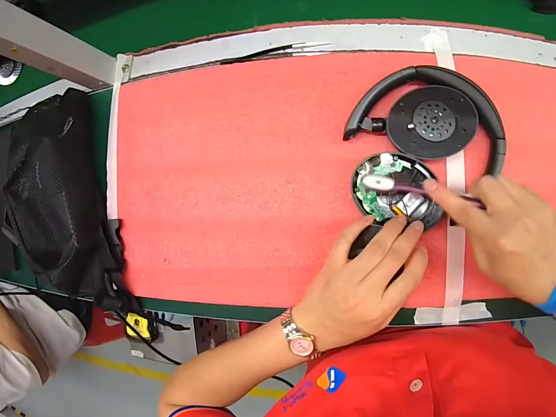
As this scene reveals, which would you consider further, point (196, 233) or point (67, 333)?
point (67, 333)

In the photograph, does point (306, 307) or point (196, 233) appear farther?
point (196, 233)

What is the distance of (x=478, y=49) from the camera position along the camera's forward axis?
0.303m

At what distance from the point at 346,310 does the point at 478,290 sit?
6.12 inches

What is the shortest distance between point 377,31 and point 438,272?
270 mm

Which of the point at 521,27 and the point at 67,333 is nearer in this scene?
the point at 521,27

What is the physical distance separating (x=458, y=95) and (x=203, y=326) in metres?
0.551

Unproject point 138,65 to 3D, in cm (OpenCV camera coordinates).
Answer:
(-19.6, -19.2, 41.2)

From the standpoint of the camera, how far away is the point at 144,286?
398 mm

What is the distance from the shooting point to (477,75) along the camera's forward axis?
11.75 inches

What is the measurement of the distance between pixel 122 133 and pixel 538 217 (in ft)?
1.506

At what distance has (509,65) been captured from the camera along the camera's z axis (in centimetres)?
29.0

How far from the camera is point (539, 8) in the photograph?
278 mm

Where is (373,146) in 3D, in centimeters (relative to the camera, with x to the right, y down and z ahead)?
(9.3, -6.2, 32.6)

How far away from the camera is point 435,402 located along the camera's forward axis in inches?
8.30

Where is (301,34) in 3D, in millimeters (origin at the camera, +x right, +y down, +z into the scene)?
(20, -197, 353)

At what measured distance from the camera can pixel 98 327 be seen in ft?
2.854

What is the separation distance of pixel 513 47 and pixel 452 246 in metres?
0.250

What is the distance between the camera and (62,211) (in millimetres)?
367

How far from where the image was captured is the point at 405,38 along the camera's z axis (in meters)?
0.326

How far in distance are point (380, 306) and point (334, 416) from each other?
101 millimetres
